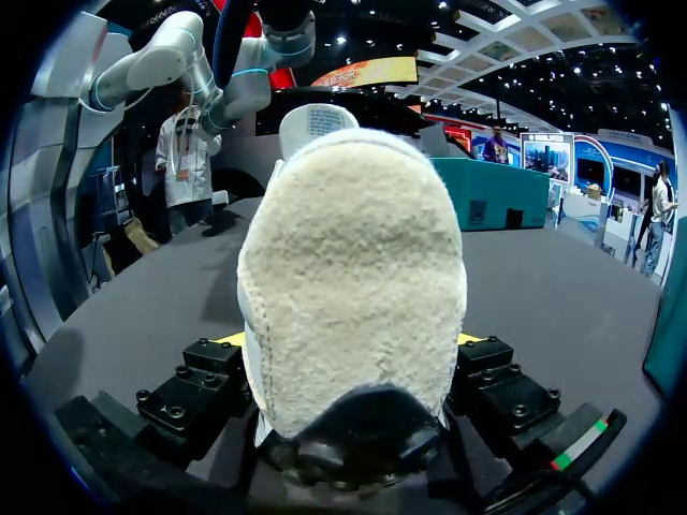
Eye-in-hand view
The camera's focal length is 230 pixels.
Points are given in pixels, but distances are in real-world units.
Going straight from the point at x=266, y=168 to the point at x=420, y=102 covers 5.30 m.
The camera is separated from the point at x=481, y=98 by 4.89 m.
The 3D distance between the point at x=479, y=182 and the point at x=527, y=138 comes to 7.21 m.
From where the picture was taken, the point at x=266, y=168 is about 2.39 m away.
